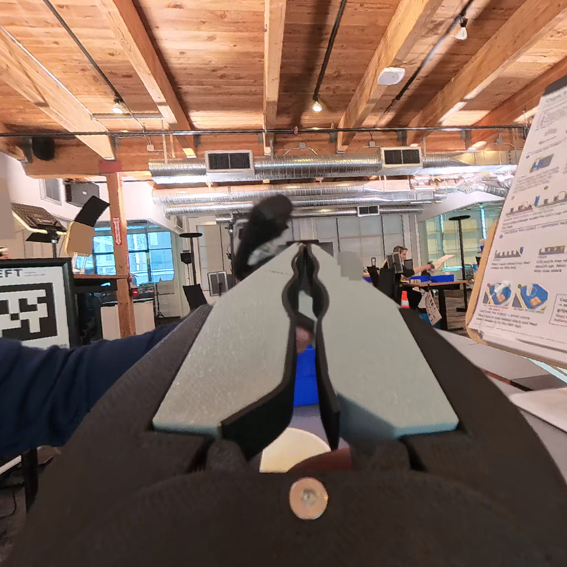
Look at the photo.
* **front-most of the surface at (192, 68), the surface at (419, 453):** surface at (419, 453)
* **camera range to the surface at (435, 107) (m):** 4.52
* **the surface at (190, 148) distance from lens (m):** 5.03
